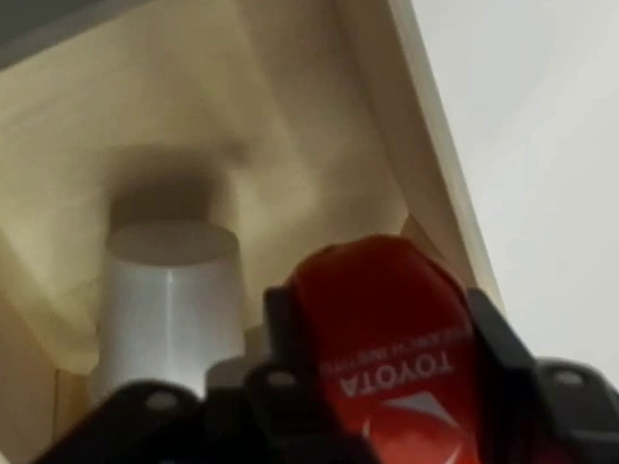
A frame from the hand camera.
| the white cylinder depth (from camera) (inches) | 7.9 |
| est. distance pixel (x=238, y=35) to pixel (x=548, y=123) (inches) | 3.9 |
